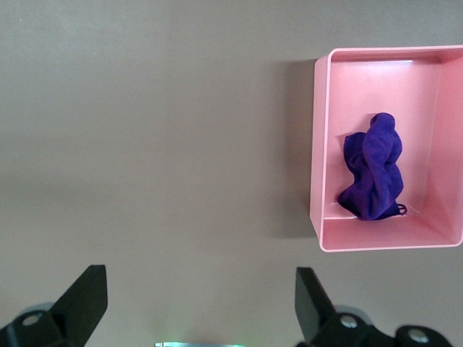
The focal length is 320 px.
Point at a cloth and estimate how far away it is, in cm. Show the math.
Position in the image: (374, 168)
Edge pixels: (367, 130), (372, 220)
Size in the image = sqrt((372 - 367)^2 + (220 - 130)^2) = 90 px
Real size ≈ 15.4 cm
Distance from the camera = focal length * real size / size in the image = 320 * 15.4 / 90 = 54.8 cm
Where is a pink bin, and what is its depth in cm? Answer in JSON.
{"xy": [317, 147], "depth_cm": 54.2}
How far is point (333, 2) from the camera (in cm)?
53.1
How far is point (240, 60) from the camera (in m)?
0.552
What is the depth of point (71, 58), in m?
0.548
